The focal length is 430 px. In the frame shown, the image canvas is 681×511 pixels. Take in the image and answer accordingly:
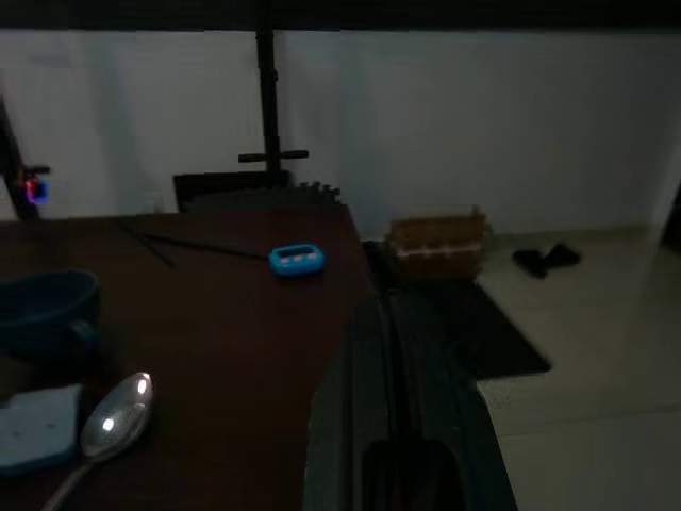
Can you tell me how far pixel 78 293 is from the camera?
1.359ft

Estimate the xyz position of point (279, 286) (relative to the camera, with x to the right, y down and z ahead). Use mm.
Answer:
(-75, 43, 517)

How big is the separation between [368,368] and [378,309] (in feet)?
0.056

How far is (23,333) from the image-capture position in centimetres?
34.1

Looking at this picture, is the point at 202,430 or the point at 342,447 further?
the point at 202,430

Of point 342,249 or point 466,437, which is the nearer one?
point 466,437

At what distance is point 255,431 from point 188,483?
56 mm

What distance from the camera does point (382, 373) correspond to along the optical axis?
0.075 m

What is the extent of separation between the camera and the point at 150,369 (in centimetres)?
38.2

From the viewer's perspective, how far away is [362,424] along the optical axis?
0.066 meters

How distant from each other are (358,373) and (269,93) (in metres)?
1.472

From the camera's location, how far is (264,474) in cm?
28.7

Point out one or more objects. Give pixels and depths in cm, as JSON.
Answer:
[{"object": "spoon", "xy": [112, 421], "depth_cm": 30.8}]

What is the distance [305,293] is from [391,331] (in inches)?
16.61

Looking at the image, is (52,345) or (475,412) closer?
(475,412)

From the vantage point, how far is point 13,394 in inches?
14.08

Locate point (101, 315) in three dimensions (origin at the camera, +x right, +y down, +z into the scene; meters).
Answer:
(-0.259, 0.070, 0.461)

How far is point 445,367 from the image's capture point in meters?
0.076
